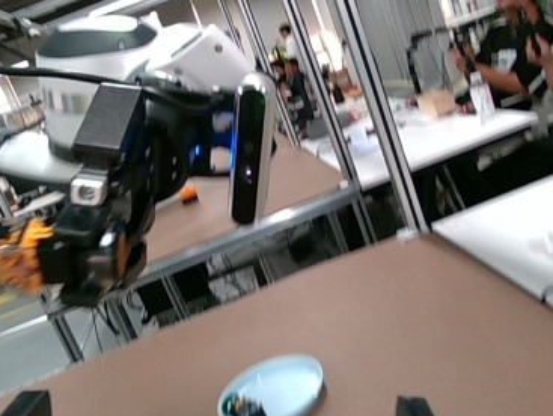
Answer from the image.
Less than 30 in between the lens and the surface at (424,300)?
No
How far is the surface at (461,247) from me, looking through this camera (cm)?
124.2 cm
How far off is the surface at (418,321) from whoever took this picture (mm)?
1026 mm
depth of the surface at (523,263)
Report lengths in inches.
43.1 in
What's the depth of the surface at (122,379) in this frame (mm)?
1214 mm
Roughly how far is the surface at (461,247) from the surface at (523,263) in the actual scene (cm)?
16.4 cm
